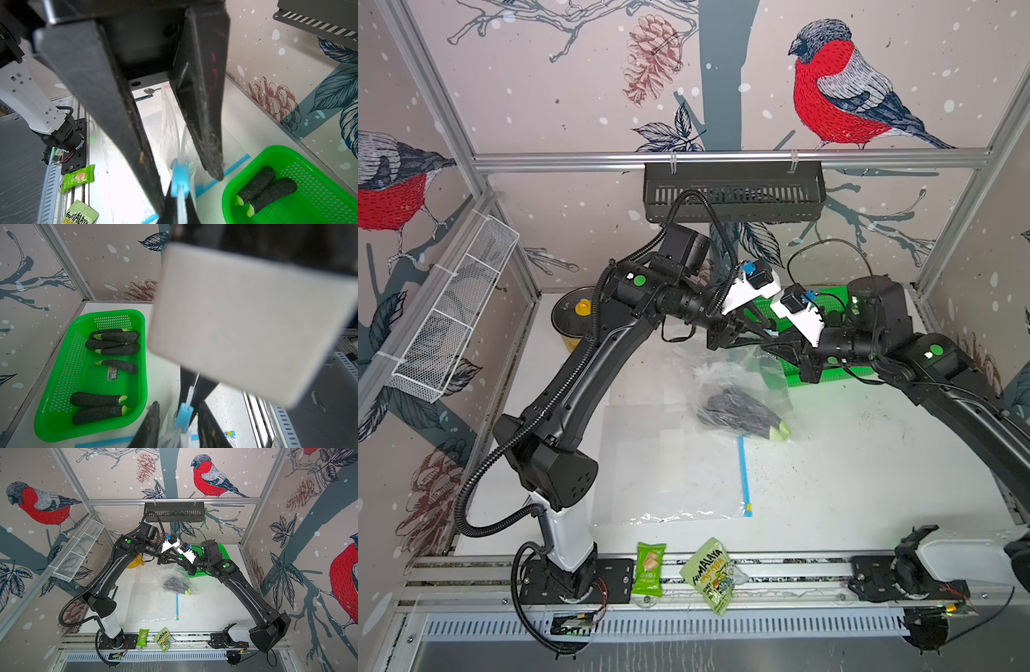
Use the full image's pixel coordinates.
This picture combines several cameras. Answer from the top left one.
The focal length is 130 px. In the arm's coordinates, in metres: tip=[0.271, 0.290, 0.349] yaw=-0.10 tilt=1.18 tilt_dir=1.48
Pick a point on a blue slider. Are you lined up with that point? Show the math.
Blue slider: at (180, 178)
Going straight down, the gripper lands at: (179, 216)
Error right in the image ≈ 0.001 m
Error up in the image ≈ -0.003 m
Image right, in the arm's axes = (cos(yaw), sin(yaw)) = (cos(-0.10), sin(-0.10)) = (0.995, -0.100)
Image up, in the arm's axes = (-sin(yaw), cos(yaw)) = (0.100, 0.995)
Move = error right * image right + error up * image up = 0.001 * (0.995, -0.100) + (-0.003) * (0.100, 0.995) = (0.001, -0.003) m
Target = tip + move = (0.271, 0.290) + (0.001, -0.003) = (0.272, 0.287) m
Distance to move = sqrt(0.001^2 + (-0.003)^2) = 0.003 m
Lined up (within 0.02 m)? 0.003 < 0.02, so yes
